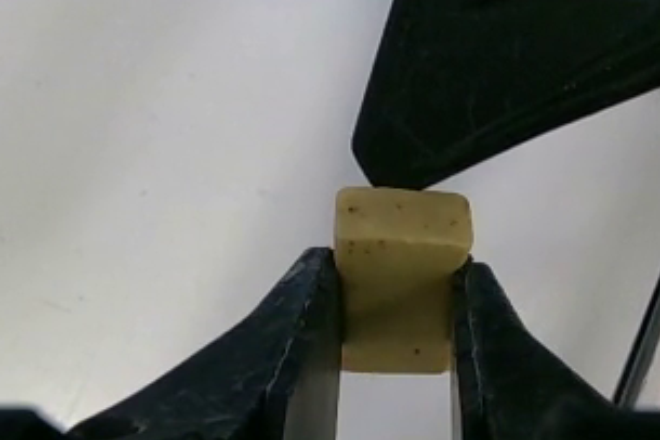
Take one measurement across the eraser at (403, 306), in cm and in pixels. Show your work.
Actual span ≈ 3.3 cm
Edges: (403, 191), (403, 373)
Span in pixels = 373 - 191 = 182 px
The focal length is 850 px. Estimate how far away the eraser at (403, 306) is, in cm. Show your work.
Depth = focal length * actual span / span in pixels = 850 * 3.3 / 182 = 15.4 cm
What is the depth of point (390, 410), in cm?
38.1
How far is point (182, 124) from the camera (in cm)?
38.3
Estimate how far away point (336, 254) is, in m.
0.140
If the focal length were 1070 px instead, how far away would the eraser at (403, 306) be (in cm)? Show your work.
Depth = focal length * actual span / span in pixels = 1070 * 3.3 / 182 = 19.4 cm
